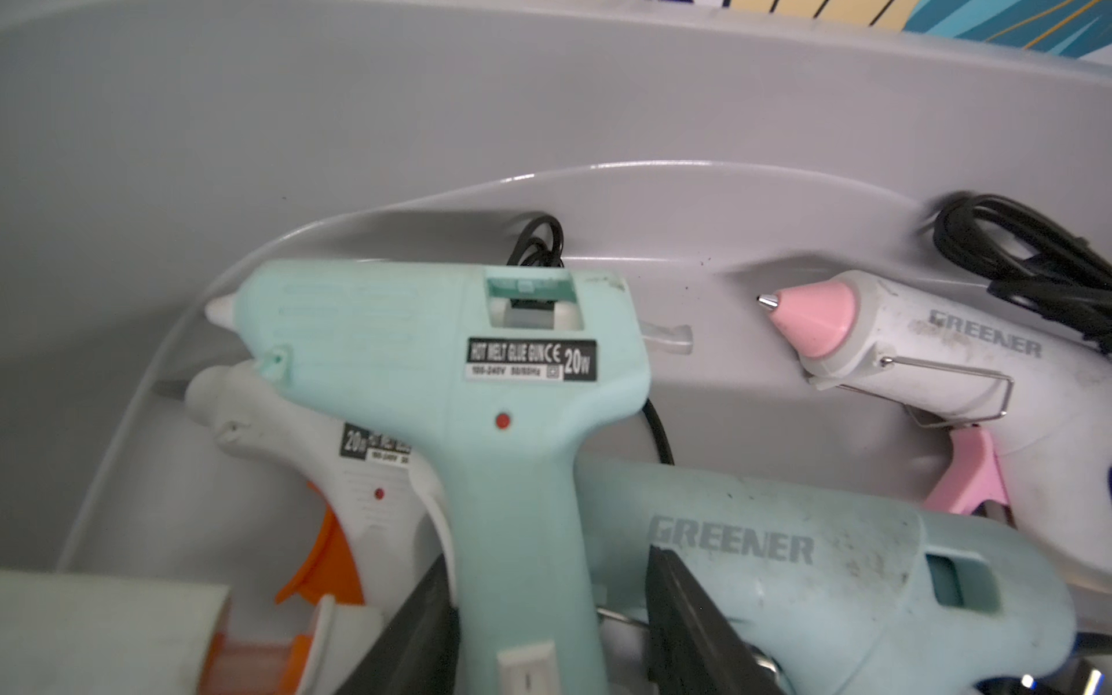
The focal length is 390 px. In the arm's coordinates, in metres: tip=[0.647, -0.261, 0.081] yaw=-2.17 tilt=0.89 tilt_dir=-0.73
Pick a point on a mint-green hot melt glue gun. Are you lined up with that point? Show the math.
Mint-green hot melt glue gun: at (488, 363)
Where the gripper would land if lowered straight down: (555, 565)
Offset right in the image ≈ -0.019 m
Offset up in the image ≈ 0.038 m
Image right, in the arm's axes = (cos(yaw), sin(yaw)) = (cos(-2.17), sin(-2.17)) = (-0.564, -0.826)
Image up, in the arm's axes = (-sin(yaw), cos(yaw)) = (0.826, -0.564)
Move = offset right * image right + offset up * image up = -0.019 * (-0.564, -0.826) + 0.038 * (0.826, -0.564) = (0.042, -0.006) m
New position = tip + move = (0.647, -0.261) + (0.042, -0.006) = (0.689, -0.267) m
Length of the move = sqrt(0.042^2 + (-0.006)^2) = 0.042 m
Lined up (within 0.02 m)? 0.042 >= 0.02, so no
